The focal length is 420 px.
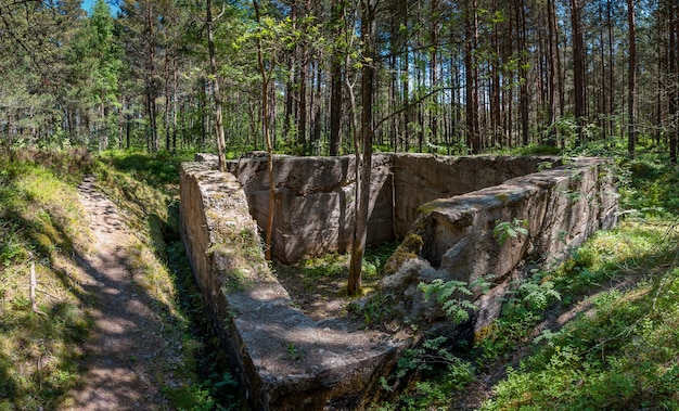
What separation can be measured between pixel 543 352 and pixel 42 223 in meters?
8.20

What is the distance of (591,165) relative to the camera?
24.3 ft

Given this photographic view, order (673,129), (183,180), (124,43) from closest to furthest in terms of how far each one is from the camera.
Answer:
(673,129) < (183,180) < (124,43)

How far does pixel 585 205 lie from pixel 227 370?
6430 millimetres

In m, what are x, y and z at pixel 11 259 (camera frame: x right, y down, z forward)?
(-4.78, 0.79, 6.17)

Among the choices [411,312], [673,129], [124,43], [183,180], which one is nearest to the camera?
[673,129]

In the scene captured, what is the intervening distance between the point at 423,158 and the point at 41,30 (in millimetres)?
8728

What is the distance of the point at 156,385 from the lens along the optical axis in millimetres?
5418

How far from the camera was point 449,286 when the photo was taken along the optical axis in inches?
177

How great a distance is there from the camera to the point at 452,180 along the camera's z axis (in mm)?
10812

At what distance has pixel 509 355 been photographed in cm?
502

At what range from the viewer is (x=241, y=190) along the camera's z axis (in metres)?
8.91

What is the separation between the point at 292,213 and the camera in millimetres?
11148

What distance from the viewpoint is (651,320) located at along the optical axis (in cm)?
409

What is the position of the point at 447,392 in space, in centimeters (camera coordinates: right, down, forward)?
(116, 201, 456)

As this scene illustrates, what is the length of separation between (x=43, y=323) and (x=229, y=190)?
4112mm

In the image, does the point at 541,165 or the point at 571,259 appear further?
the point at 541,165

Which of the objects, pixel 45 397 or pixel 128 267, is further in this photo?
pixel 128 267

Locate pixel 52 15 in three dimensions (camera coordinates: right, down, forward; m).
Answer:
(-5.09, -3.37, 7.50)

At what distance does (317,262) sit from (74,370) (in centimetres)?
664

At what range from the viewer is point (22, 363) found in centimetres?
472

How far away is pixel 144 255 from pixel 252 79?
179 inches

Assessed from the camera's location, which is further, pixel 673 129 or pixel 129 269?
pixel 129 269
